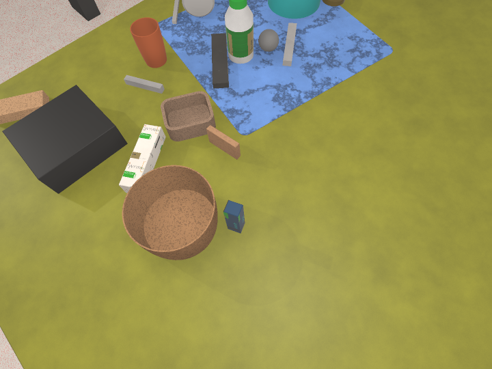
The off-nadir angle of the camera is 26 degrees.
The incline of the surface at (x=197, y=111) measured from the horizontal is 0 degrees.
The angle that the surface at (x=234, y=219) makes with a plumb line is 0 degrees.
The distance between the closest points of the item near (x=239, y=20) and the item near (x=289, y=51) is 59 mm.
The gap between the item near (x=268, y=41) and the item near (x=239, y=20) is 11 mm.
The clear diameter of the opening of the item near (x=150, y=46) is 47 mm.
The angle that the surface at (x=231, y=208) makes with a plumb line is 90 degrees.
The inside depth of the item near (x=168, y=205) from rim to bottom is 68 mm.
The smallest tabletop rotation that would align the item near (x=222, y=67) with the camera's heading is 0 degrees.
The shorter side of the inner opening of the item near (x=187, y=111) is 58 mm.
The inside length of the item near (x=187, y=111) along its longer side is 72 mm.
